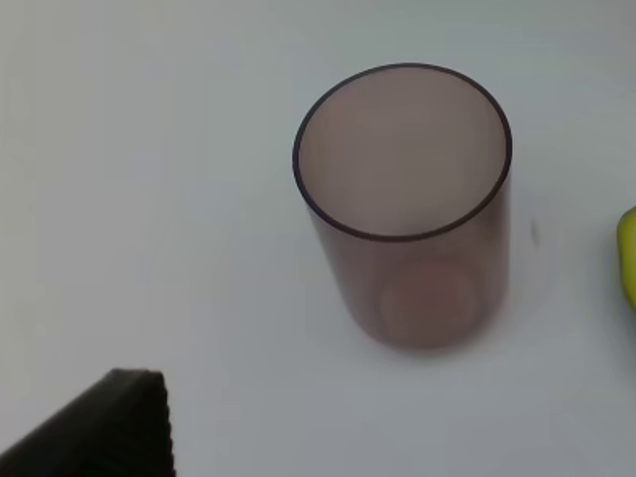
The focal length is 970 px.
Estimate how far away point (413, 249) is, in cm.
30.5
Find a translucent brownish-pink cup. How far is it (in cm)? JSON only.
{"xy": [402, 151], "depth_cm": 37.3}
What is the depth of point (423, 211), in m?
0.401
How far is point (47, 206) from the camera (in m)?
0.433
